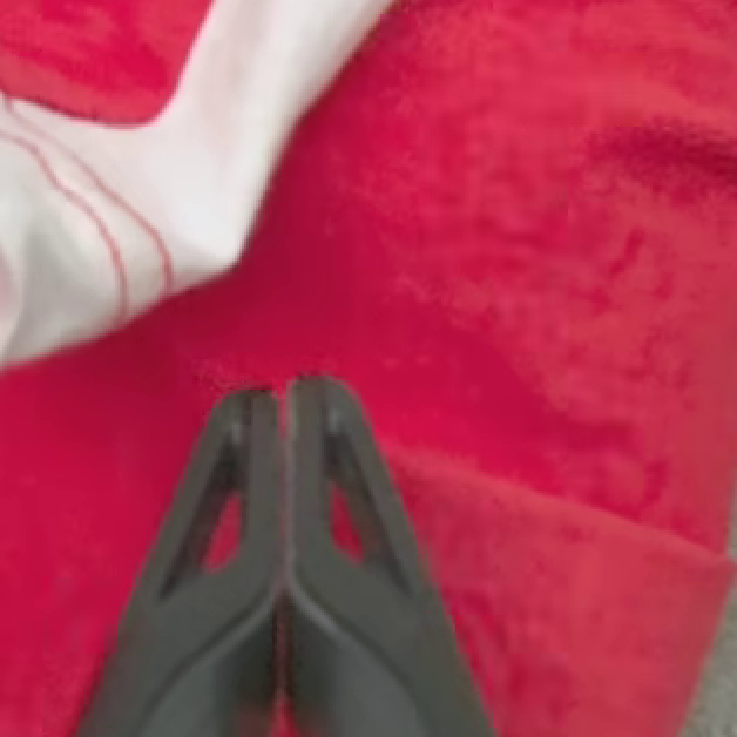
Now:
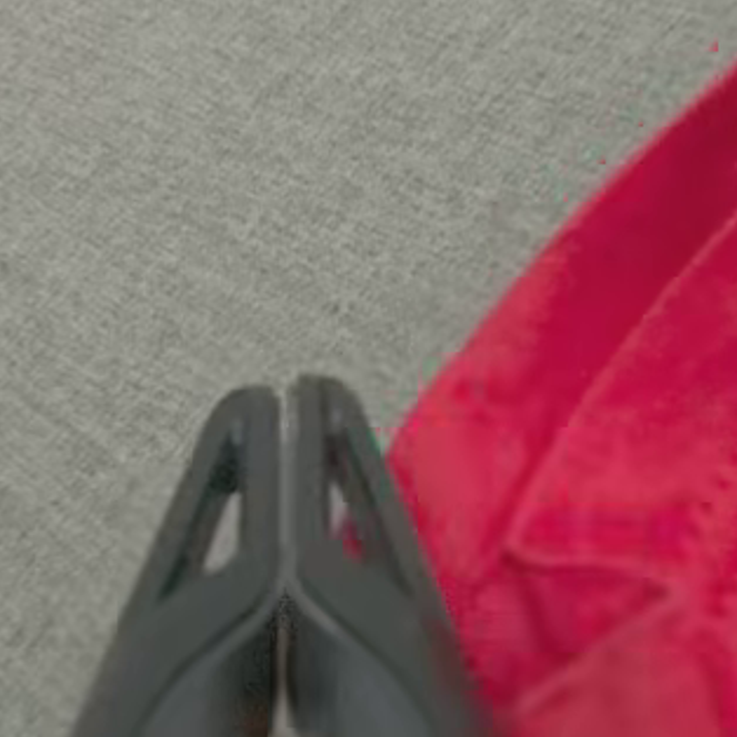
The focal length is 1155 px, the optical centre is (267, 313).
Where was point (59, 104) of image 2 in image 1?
out of view
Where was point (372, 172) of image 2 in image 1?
out of view
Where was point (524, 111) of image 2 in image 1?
out of view
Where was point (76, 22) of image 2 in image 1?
out of view
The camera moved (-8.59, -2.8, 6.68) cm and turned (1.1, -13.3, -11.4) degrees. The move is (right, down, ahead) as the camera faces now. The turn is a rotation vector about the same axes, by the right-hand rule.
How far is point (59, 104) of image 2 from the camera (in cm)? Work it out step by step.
Match in image 1: out of view, so can't triangulate
Depth by eye: about 19.5 cm
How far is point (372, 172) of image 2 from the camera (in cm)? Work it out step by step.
Match in image 1: out of view, so can't triangulate
Depth by eye: about 16.6 cm
